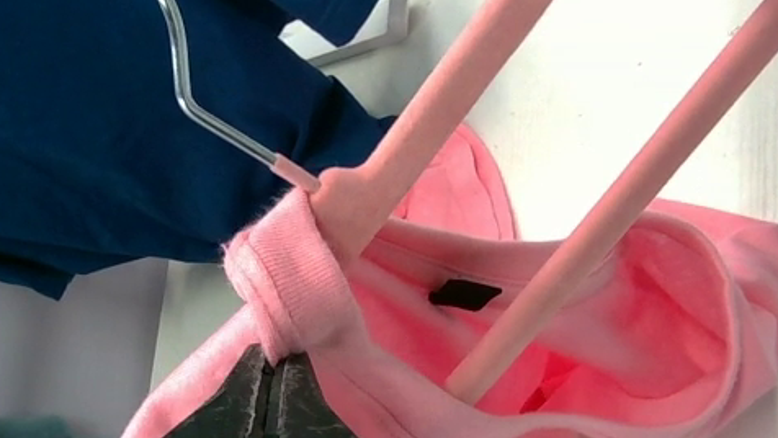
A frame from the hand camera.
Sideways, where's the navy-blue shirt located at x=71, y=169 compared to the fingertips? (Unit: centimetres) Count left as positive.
+18.2

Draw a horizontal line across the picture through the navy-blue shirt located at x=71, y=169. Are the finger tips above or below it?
below

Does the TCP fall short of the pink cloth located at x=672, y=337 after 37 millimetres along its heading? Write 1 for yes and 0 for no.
1

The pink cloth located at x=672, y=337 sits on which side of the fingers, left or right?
right

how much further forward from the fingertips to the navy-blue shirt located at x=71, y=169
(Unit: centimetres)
31.4

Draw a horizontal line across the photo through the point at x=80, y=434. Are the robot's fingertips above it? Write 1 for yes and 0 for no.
1

